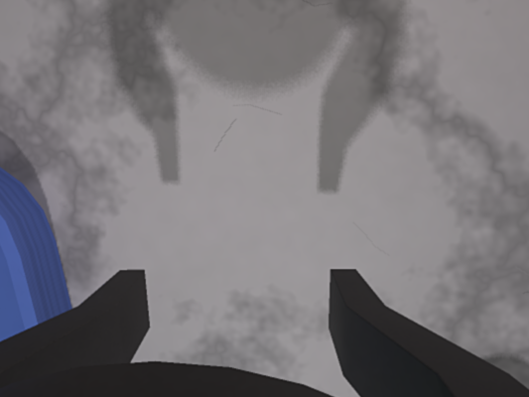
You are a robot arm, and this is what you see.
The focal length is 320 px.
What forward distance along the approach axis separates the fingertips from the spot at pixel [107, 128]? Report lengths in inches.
approximately 2.0 in

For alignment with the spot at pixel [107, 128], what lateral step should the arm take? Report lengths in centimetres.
6.4 cm left

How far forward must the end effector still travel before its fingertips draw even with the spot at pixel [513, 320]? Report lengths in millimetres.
approximately 35 mm

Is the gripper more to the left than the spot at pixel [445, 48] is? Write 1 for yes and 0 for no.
1

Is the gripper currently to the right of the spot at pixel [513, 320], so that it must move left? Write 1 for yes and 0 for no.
0

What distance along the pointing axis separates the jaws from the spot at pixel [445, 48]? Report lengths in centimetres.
approximately 4.4 cm

